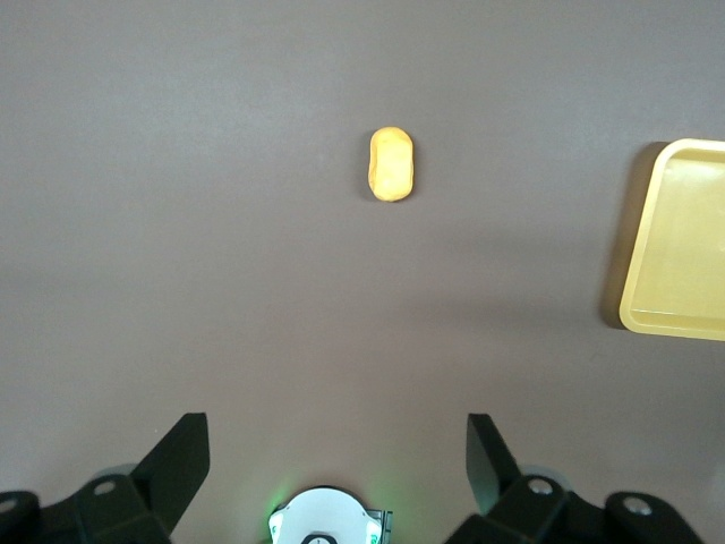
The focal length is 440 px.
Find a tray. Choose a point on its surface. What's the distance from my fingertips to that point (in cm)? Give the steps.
Where the fingertips would meet: pixel (338, 442), depth: about 16.4 cm
Tray: pixel (681, 244), depth: about 60.4 cm
Ahead = object depth - fingertip depth = 60.4 - 16.4 = 44.0 cm
Right of the fingertips: about 44.8 cm
Down from the fingertips: about -10.7 cm
Total distance = sqrt(ahead^2 + right^2 + down^2) = sqrt(44.0^2 + 44.8^2 + (-10.7)^2) = 63.7 cm
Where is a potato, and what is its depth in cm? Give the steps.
Location: (392, 166)
Edges: (391, 127), (391, 202)
Size in the image = 202 - 127 = 75 px
Physical size: about 9.3 cm
Distance = focal length * physical size / size in the image = 440 * 9.3 / 75 = 54.6 cm
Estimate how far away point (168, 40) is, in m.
0.577
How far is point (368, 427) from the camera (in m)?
0.694
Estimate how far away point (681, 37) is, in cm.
54.4
